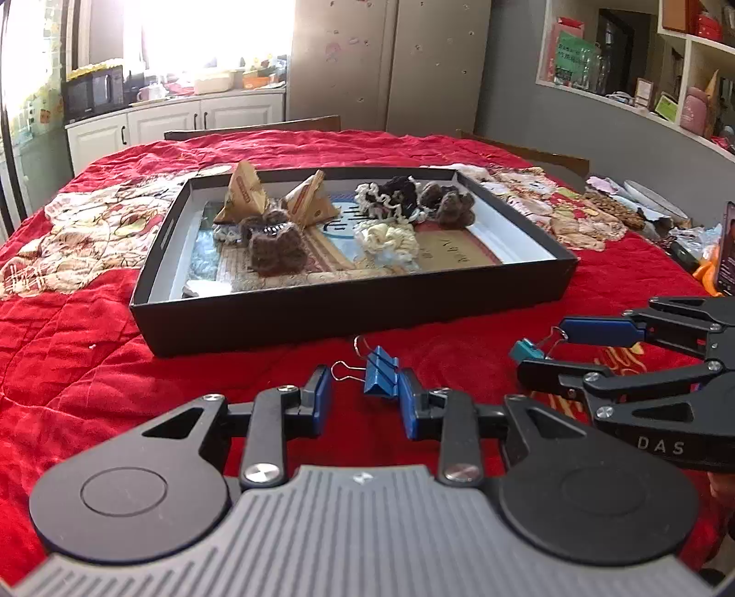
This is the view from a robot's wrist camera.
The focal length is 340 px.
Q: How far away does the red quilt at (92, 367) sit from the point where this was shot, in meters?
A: Roughly 0.162 meters from the viewpoint.
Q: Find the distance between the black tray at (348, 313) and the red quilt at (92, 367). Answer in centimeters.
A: Just about 17.0 centimeters.
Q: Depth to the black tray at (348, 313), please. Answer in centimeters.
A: It's roughly 19.7 centimeters from the lens.
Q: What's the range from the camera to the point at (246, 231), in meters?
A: Around 0.248 meters.
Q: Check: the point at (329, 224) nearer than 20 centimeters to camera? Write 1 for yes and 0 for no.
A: 0
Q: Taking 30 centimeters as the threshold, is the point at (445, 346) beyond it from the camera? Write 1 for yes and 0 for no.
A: 0
